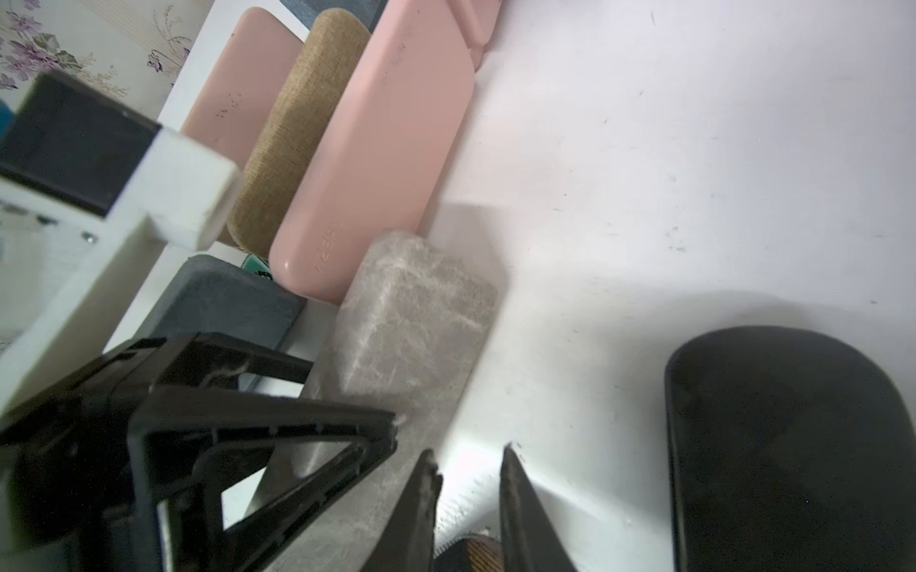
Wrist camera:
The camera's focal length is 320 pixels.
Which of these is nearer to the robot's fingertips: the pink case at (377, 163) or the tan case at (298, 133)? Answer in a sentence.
Between the tan case at (298, 133) and the pink case at (377, 163), the end-of-arm tool is nearest to the pink case.
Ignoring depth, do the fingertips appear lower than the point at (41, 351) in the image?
Yes.
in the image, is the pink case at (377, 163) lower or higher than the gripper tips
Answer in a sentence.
In the image, the pink case at (377, 163) appears higher than the gripper tips.
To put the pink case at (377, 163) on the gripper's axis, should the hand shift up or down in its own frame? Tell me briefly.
You'd move up.
